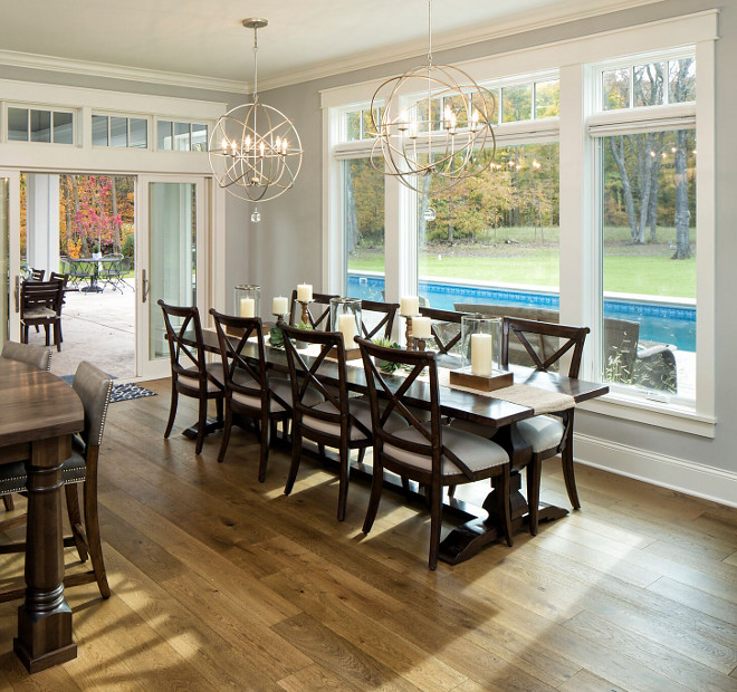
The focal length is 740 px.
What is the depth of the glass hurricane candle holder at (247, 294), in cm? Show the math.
Edges: (247, 284), (247, 315)
Actual size: about 22.0 cm
Size in pixels = 315 - 284 = 31 px
Depth = focal length * actual size / size in pixels = 740 * 22.0 / 31 = 525.2 cm
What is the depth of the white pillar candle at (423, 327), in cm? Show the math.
Edges: (421, 315), (421, 339)
Actual size: about 12.2 cm
Size in pixels = 339 - 315 = 24 px
Depth = focal length * actual size / size in pixels = 740 * 12.2 / 24 = 376.2 cm
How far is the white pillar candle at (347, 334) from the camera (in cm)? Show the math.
Edges: (345, 313), (349, 350)
Actual size: about 21.3 cm
Size in pixels = sqrt((349 - 345)^2 + (350 - 313)^2) = 37 px
Depth = focal length * actual size / size in pixels = 740 * 21.3 / 37 = 426.0 cm
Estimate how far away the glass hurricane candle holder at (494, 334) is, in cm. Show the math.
Edges: (493, 316), (493, 369)
Actual size: about 25.7 cm
Size in pixels = 369 - 316 = 53 px
Depth = focal length * actual size / size in pixels = 740 * 25.7 / 53 = 358.8 cm
